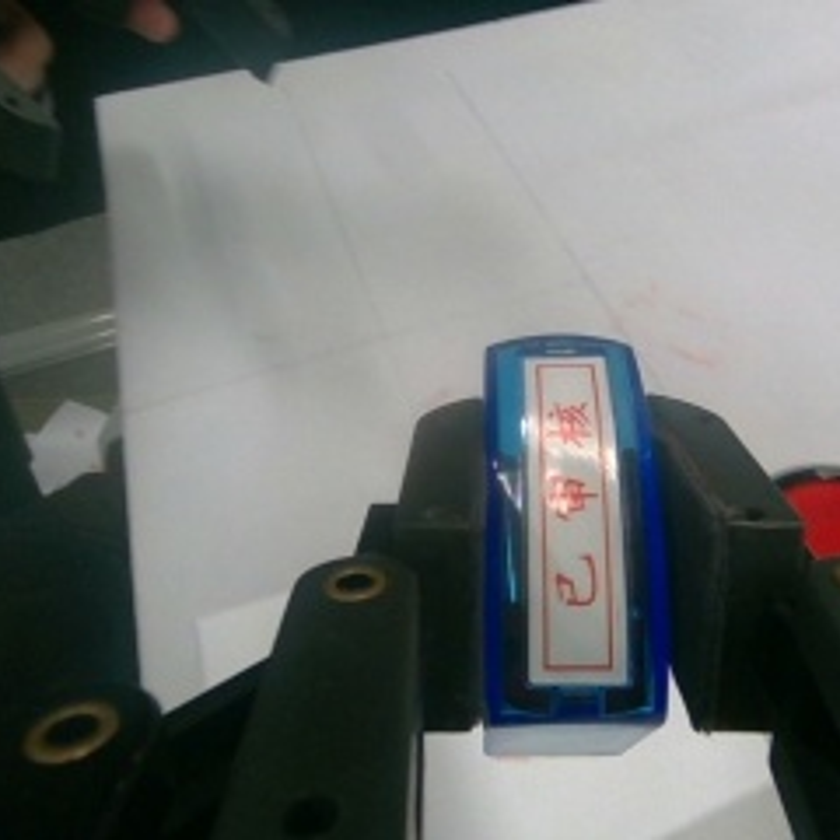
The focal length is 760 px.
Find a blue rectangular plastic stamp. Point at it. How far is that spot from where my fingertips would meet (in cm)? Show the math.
Where the fingertips would meet: at (555, 463), depth ≈ 11.2 cm
Blue rectangular plastic stamp: at (575, 568), depth ≈ 8.5 cm
Forward = object depth - fingertip depth = 8.5 - 11.2 = -2.7 cm
Right of the fingertips ≈ 0.0 cm
Down from the fingertips ≈ 1.0 cm
Straight-line distance = √(forward² + right² + down²) = √((-2.7)² + 0.0² + 1.0²) = 2.9 cm
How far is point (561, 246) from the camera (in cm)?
34.8
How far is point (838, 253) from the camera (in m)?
0.338
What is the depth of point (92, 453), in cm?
104.1
